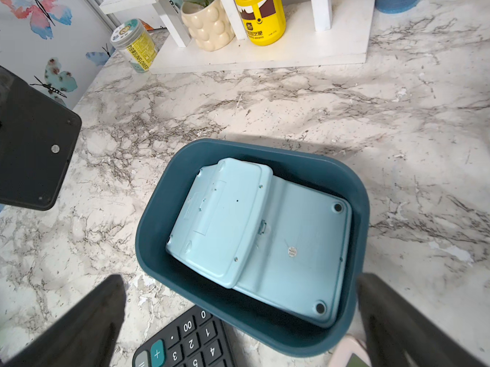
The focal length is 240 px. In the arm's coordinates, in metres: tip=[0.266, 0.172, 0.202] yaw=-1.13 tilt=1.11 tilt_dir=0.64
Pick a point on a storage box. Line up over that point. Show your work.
Storage box: at (160, 222)
Where the gripper would land: (304, 315)
Offset right in the image ~ -0.171 m
Offset up in the image ~ 0.099 m
Image right, in the arm's axes = (cos(yaw), sin(yaw)) = (cos(-1.13), sin(-1.13)) = (0.427, -0.904)
Image up, in the arm's axes = (-sin(yaw), cos(yaw)) = (0.904, 0.427)
Move = offset right * image right + offset up * image up = -0.171 * (0.427, -0.904) + 0.099 * (0.904, 0.427) = (0.016, 0.197) m
Target = tip + move = (0.266, 0.172) + (0.016, 0.197) = (0.282, 0.369) m
Distance to move = sqrt(0.016**2 + 0.197**2) = 0.198 m
Already lined up (within 0.02 m)? 0.198 >= 0.02, so no
